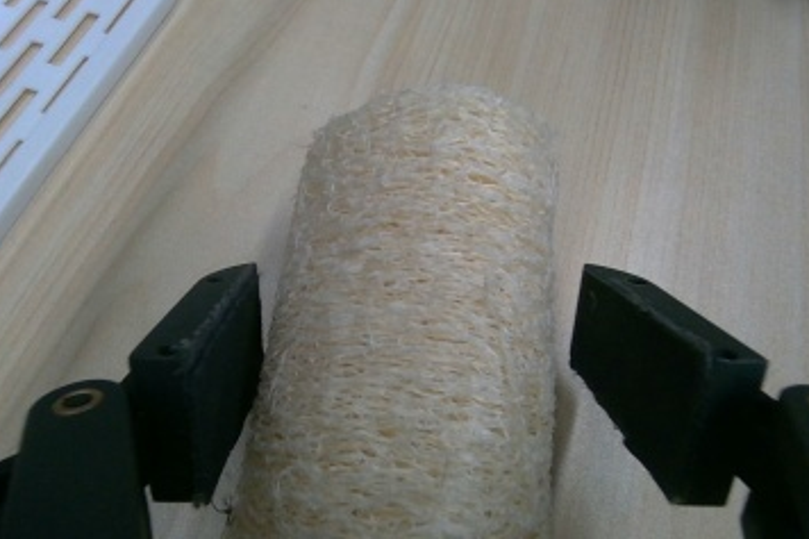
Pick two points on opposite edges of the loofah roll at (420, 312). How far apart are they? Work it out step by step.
Physical span ≈ 4.1 cm
Opposite edges: (276, 312), (551, 312)
Span in the image = 551 - 276 = 275 px
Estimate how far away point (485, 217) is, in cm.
7.3
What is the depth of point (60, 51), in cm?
14.5
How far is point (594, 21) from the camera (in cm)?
15.6
